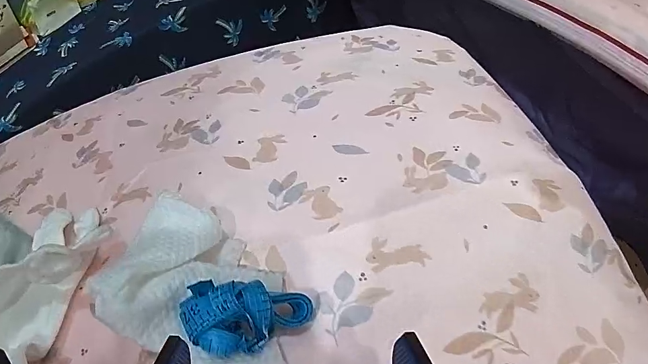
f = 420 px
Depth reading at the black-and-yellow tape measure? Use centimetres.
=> I can't spot any black-and-yellow tape measure.
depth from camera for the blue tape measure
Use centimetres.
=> Depth: 16.0 cm.
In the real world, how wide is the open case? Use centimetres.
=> I don't see any open case in this image.
